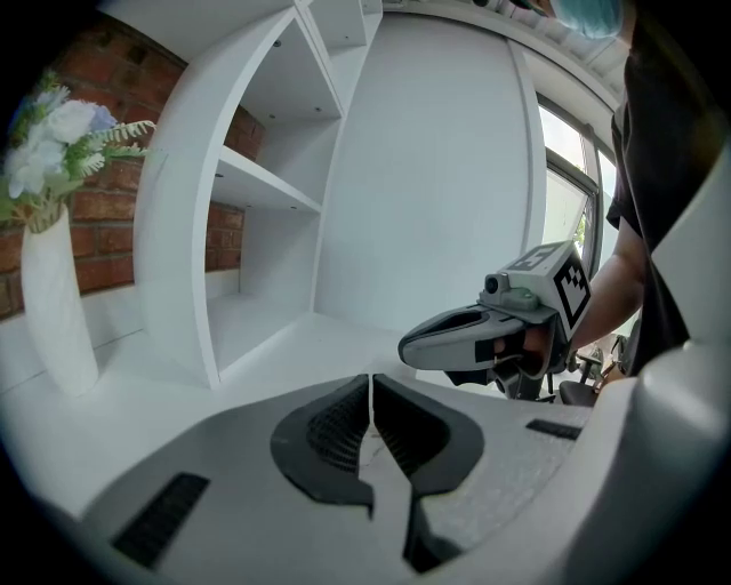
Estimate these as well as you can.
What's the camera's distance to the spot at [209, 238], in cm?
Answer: 36.3
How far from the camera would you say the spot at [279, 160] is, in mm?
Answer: 340
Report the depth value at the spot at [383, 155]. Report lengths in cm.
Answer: 60.3
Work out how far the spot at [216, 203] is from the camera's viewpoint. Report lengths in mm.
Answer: 351
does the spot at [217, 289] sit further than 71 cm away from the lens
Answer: nope
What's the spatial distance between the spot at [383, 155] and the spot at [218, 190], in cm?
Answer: 63.9
